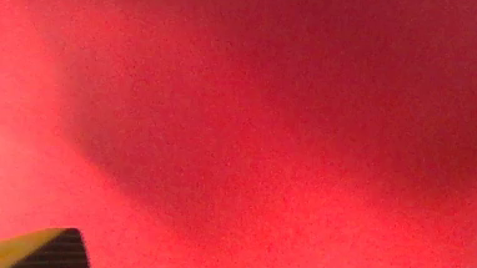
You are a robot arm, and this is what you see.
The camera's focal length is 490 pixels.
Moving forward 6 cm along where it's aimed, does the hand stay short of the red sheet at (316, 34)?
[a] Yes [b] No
b
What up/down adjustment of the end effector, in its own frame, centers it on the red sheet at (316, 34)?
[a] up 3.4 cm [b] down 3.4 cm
a
